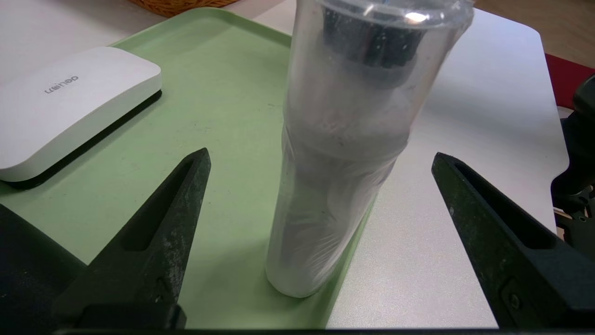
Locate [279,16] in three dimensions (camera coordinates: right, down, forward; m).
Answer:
(-0.024, -0.205, 0.399)

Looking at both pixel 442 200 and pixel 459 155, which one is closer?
pixel 442 200

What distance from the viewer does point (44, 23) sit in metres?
0.301

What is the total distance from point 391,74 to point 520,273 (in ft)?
0.192

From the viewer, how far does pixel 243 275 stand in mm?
170

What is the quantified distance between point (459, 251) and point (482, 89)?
0.243 m

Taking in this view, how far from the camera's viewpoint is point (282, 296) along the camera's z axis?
0.166 meters

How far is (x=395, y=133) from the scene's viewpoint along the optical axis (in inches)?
3.42

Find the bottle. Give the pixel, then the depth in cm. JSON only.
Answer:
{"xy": [339, 149], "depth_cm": 8.6}

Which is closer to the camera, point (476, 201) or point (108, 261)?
point (108, 261)

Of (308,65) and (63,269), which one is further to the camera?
(63,269)

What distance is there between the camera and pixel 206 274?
0.166 metres

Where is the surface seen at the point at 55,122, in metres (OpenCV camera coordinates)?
(-0.147, -0.029, 0.180)

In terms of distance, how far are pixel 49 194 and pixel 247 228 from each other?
0.397ft

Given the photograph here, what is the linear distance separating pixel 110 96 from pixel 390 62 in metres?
0.202

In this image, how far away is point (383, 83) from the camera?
7.3 centimetres

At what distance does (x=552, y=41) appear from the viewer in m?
2.353

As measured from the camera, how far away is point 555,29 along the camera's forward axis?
2.542 meters
